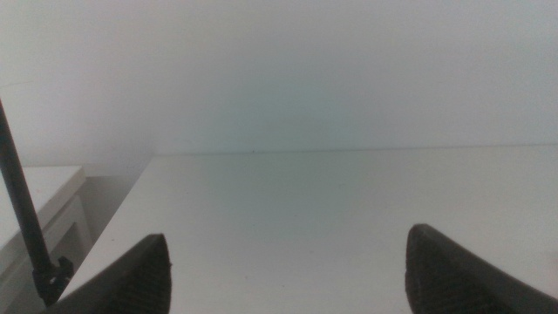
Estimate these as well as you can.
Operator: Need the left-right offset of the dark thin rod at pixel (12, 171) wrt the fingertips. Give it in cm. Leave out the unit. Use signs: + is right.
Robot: -28.6
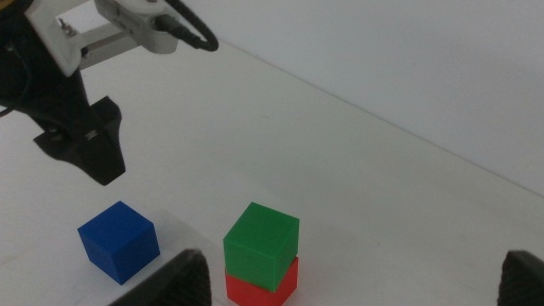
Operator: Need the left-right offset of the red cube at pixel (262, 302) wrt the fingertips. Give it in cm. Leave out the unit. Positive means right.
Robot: -7.3
